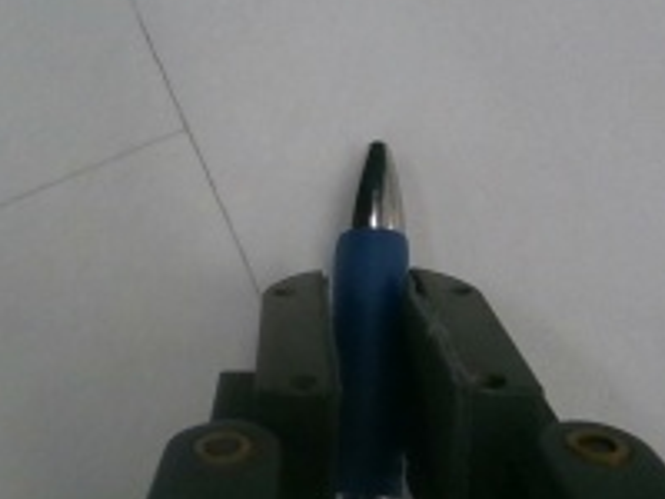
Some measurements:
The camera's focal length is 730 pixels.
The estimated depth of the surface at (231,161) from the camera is 12.2 cm.
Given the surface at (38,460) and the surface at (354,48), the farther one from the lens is the surface at (354,48).
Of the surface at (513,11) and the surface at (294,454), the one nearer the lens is the surface at (294,454).
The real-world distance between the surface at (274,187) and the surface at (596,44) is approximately 6.1 cm.
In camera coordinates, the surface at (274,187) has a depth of 12.0 cm.
